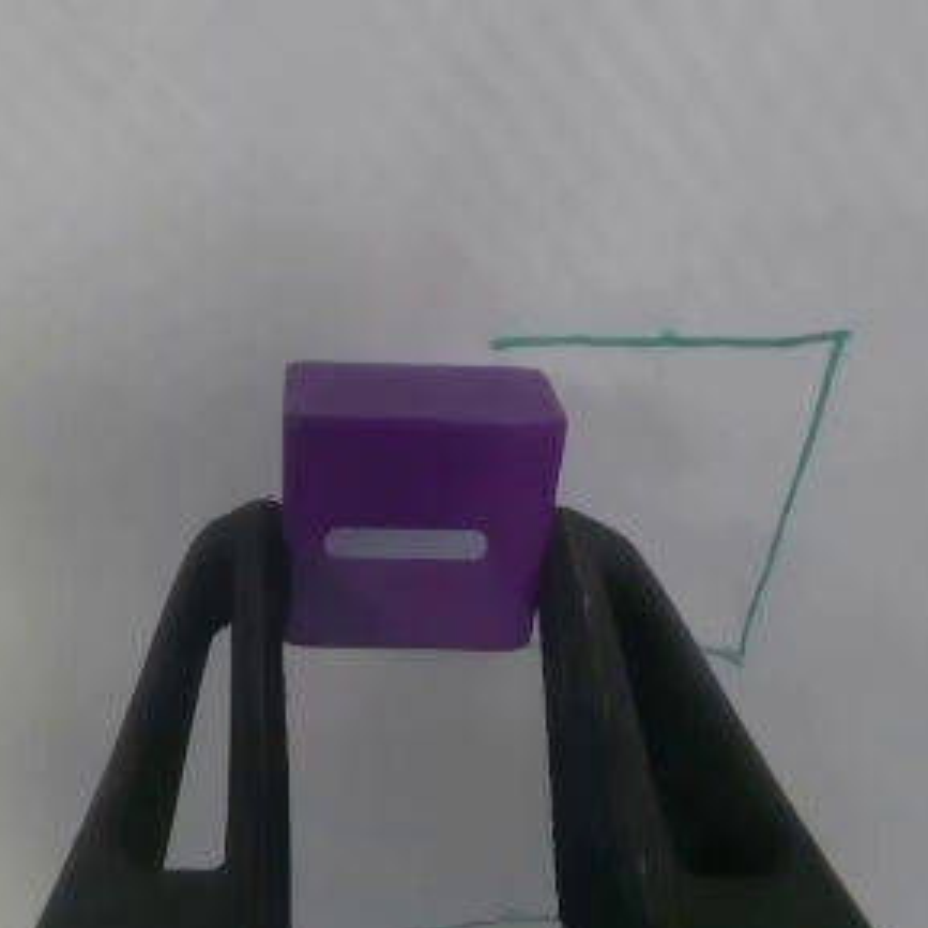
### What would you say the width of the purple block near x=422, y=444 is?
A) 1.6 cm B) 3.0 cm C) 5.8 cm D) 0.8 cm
B

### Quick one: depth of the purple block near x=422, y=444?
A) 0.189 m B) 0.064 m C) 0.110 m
C

